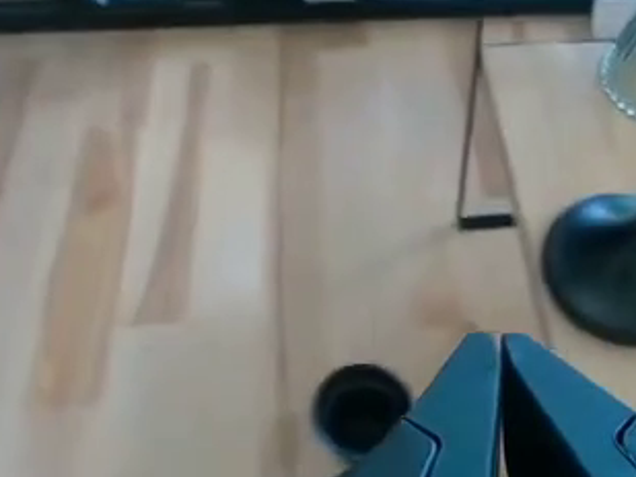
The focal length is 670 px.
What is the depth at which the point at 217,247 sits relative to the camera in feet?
1.502

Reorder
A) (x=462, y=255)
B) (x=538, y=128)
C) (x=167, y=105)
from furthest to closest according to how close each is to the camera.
(x=167, y=105)
(x=462, y=255)
(x=538, y=128)

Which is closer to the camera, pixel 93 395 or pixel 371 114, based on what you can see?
pixel 93 395

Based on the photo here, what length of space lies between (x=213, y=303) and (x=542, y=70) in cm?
24.1

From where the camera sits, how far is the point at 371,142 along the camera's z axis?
0.500 metres

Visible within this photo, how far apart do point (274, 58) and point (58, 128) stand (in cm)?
16.8

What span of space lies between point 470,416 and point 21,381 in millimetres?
393

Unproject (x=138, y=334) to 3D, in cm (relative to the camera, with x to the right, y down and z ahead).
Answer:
(-10.4, 5.8, 42.6)

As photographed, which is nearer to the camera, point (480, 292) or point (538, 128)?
point (538, 128)

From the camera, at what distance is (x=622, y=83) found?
0.300 meters

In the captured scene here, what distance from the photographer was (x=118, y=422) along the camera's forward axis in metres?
0.395

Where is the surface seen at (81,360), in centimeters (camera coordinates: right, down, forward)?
(-13.4, 7.2, 42.0)

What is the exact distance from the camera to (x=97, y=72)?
567mm

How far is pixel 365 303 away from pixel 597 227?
0.200 m

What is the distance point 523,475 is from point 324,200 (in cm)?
39.3

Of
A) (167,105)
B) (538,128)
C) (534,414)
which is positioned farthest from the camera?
(167,105)

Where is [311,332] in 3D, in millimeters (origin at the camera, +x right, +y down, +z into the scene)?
(-2, 57, 414)

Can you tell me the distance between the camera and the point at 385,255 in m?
0.440

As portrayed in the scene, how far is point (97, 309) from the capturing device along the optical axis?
1.442ft

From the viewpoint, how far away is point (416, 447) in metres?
0.067

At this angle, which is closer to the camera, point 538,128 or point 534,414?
point 534,414

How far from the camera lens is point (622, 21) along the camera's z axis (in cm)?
49.3

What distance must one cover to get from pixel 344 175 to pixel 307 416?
0.584 feet
